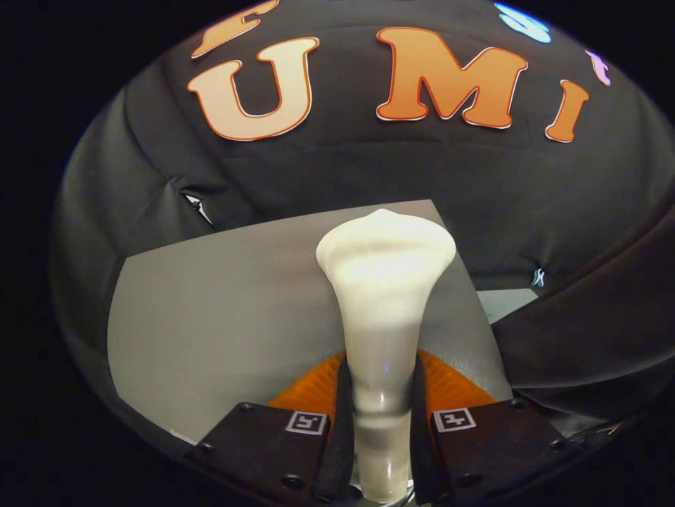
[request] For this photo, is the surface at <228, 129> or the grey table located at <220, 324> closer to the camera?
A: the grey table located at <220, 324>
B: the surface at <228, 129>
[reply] A
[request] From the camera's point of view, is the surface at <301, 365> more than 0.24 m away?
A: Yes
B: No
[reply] B
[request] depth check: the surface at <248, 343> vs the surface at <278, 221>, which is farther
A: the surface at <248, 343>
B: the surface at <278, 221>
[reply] B
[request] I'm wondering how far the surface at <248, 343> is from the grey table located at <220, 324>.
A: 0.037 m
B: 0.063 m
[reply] A
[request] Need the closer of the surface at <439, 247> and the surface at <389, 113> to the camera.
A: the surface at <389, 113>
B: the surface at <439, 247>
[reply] B
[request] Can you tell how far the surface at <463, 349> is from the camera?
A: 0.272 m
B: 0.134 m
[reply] B
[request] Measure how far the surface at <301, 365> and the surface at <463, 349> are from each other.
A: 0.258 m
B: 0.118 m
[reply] B
